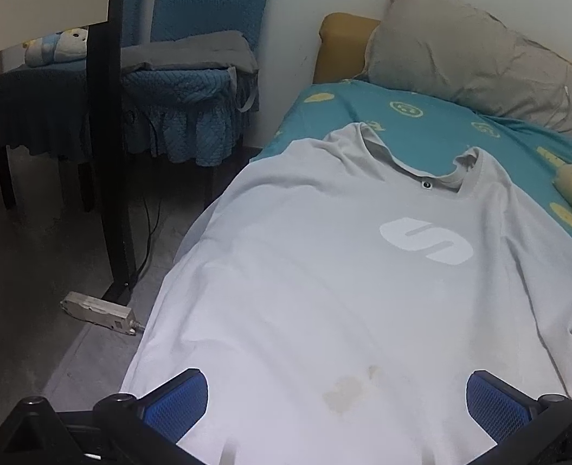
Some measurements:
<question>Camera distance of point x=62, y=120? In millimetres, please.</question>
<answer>Approx. 933 mm</answer>
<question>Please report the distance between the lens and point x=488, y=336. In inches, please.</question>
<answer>Approx. 11.4 in</answer>
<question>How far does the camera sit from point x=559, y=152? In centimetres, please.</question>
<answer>Approx. 84.2 cm</answer>
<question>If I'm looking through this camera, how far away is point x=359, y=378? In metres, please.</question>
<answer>Approx. 0.255 m</answer>
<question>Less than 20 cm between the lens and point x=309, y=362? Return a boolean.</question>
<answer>False</answer>
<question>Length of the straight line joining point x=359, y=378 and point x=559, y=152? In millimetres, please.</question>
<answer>Approx. 921 mm</answer>
